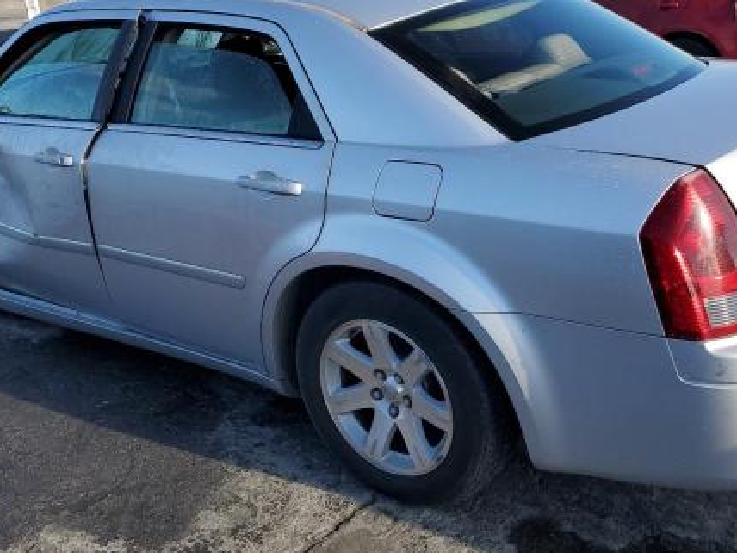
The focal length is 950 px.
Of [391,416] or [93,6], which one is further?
[93,6]

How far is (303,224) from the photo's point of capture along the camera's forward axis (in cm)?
282

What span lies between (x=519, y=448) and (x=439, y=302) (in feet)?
2.21

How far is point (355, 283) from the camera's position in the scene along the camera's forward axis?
2.78 m

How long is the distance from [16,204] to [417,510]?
81.8 inches

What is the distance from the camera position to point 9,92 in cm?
400

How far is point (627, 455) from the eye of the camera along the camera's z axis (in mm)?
2480

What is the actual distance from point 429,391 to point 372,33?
3.63 feet

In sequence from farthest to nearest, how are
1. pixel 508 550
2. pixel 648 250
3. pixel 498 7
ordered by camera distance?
pixel 498 7 > pixel 508 550 > pixel 648 250

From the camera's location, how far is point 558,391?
2487 millimetres

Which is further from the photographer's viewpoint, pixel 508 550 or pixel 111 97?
pixel 111 97

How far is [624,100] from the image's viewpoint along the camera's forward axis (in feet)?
9.43

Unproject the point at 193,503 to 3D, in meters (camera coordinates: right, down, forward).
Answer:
(-0.56, 0.72, 3.04)

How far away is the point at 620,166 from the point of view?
238 cm

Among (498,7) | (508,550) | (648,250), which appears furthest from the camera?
(498,7)

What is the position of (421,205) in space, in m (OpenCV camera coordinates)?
(0.14, -0.19, 2.57)

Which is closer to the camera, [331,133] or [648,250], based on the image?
[648,250]

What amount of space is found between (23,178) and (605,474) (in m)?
2.52

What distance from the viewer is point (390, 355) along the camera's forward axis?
9.17ft

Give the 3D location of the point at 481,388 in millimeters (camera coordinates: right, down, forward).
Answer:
(309, 307, 2608)

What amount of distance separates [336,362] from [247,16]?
3.90ft

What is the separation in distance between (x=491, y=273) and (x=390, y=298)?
1.13 feet

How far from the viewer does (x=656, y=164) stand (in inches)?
92.4
